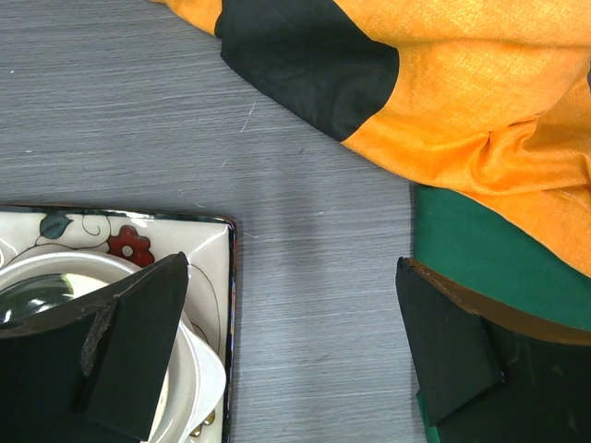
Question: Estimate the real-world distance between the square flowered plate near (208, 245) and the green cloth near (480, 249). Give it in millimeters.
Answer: 209 millimeters.

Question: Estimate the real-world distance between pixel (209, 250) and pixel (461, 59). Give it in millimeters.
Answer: 211 millimeters.

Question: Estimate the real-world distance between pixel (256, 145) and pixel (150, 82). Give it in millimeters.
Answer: 98 millimeters.

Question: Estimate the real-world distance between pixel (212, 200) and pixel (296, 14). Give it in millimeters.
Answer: 149 millimeters.

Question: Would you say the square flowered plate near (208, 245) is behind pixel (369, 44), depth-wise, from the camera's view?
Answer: Yes.

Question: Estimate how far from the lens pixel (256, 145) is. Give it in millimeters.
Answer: 292 millimeters.

